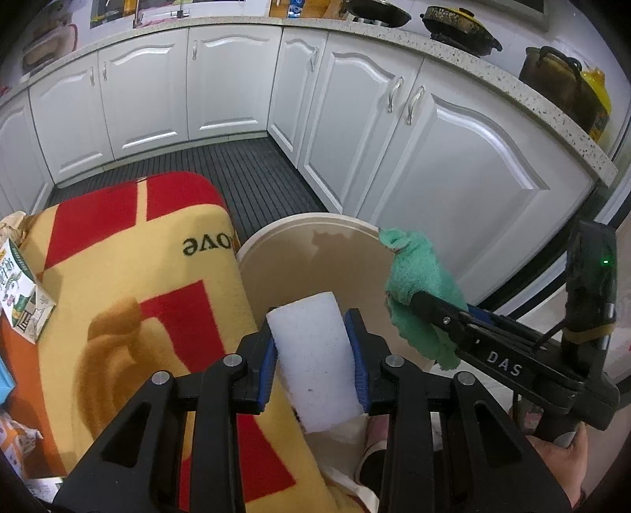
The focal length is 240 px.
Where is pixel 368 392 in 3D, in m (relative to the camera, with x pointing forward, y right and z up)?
(0.068, 0.018, -0.043)

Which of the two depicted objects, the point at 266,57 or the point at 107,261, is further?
the point at 266,57

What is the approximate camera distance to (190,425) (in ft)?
0.35

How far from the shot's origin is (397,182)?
1.934 feet

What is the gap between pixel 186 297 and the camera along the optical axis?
0.526ft

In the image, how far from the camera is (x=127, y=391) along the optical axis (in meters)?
0.11

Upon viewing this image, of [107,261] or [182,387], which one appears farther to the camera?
[107,261]

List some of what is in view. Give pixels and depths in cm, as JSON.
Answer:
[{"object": "dark ribbed floor", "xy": [237, 166], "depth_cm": 110.8}, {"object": "cloth", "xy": [418, 268], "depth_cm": 16.7}, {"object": "white sponge block", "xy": [316, 367], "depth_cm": 9.3}, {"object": "cream round bin", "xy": [304, 221], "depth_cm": 33.0}]

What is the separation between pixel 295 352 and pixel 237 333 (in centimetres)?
7.7

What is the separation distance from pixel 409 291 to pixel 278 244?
20.1 centimetres

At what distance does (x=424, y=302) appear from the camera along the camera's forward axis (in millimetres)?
154

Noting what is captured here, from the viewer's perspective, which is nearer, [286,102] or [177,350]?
[177,350]

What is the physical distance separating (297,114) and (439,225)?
800mm

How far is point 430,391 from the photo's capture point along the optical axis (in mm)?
65

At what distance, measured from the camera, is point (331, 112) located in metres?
0.74

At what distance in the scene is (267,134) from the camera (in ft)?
4.32

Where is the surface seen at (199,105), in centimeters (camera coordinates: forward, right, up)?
(97.4, -58.2, 78.9)

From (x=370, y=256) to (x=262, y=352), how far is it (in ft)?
0.99
